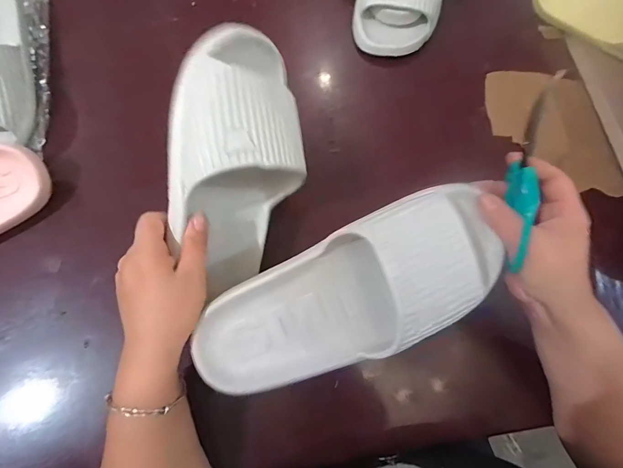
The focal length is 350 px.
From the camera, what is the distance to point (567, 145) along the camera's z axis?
17.21 inches

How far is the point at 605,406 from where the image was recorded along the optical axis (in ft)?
0.975

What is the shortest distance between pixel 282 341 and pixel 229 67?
225mm

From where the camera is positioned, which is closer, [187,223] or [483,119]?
[187,223]

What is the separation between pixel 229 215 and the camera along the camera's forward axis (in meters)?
0.327

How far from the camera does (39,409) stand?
50.7 centimetres

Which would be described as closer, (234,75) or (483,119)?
(234,75)

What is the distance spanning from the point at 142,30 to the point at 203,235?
0.340 meters

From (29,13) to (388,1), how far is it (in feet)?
1.483

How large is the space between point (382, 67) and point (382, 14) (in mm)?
66

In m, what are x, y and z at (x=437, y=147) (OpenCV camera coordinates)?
(0.167, -0.115, 0.459)

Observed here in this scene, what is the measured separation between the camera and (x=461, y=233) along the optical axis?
0.268 metres

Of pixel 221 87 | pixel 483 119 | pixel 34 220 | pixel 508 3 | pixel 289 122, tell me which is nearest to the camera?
pixel 221 87

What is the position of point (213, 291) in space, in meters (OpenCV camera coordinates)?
(-0.089, 0.053, 0.315)

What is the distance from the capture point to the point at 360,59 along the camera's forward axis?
0.457 meters

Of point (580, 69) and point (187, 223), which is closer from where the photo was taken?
point (187, 223)

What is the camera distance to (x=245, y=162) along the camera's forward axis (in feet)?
0.899

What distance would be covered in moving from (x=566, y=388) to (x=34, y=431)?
645mm

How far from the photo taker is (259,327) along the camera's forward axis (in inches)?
11.16

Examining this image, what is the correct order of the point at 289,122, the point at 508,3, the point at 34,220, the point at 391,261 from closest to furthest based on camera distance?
the point at 391,261 < the point at 289,122 < the point at 34,220 < the point at 508,3

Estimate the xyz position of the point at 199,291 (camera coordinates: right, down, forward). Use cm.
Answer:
(-9.0, 4.6, 28.0)

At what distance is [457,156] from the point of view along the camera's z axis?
44.9 centimetres
